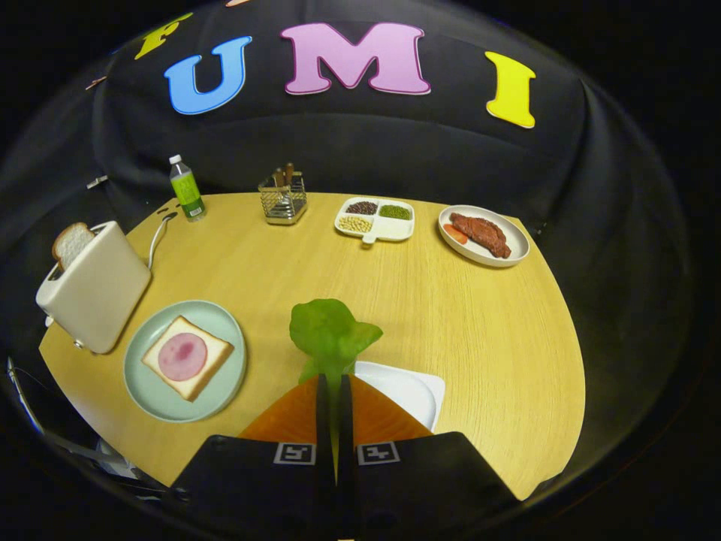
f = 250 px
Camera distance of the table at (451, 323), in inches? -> approximately 12.6 inches
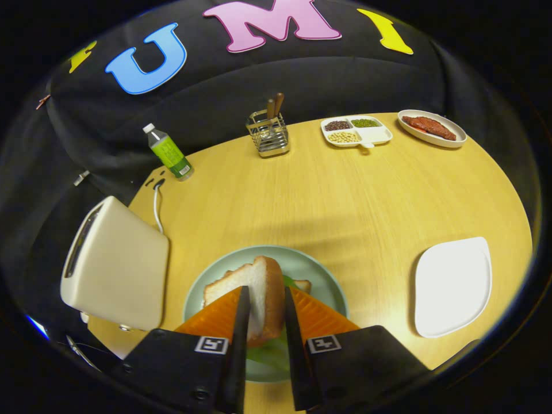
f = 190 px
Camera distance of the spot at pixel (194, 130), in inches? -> approximately 23.3 inches
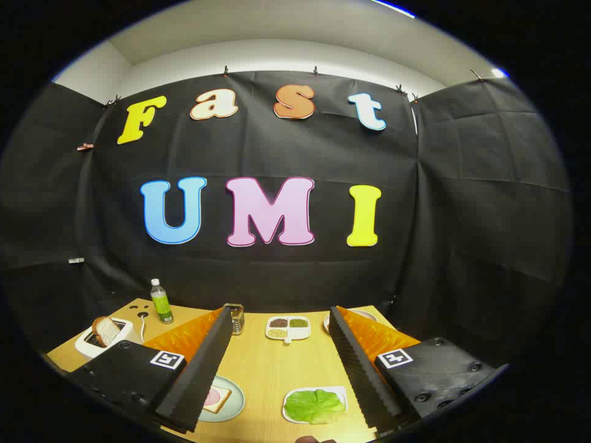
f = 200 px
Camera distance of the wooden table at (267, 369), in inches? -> approximately 16.1 inches
